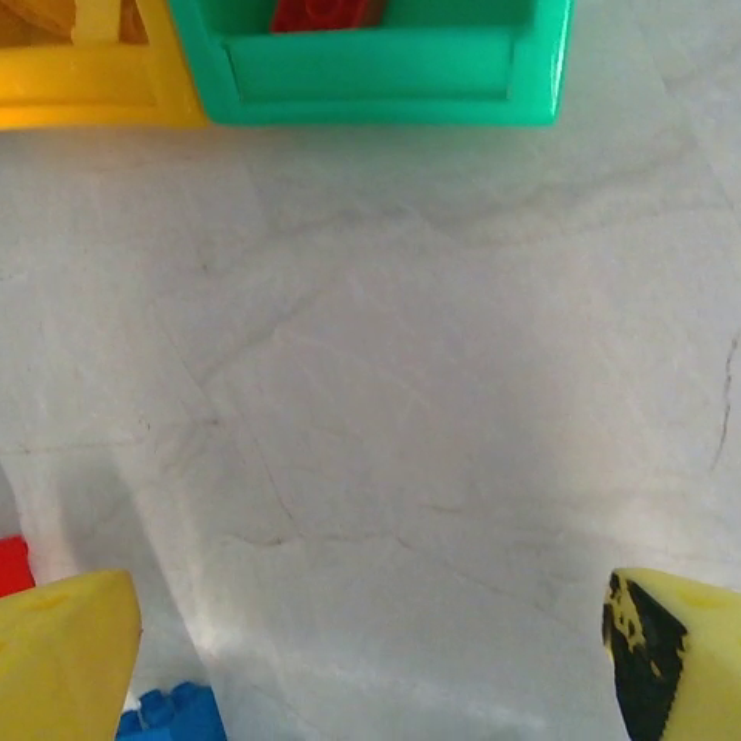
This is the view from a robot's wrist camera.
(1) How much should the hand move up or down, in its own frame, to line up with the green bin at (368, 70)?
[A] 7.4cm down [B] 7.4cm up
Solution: B
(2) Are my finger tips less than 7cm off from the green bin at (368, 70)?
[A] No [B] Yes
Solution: A
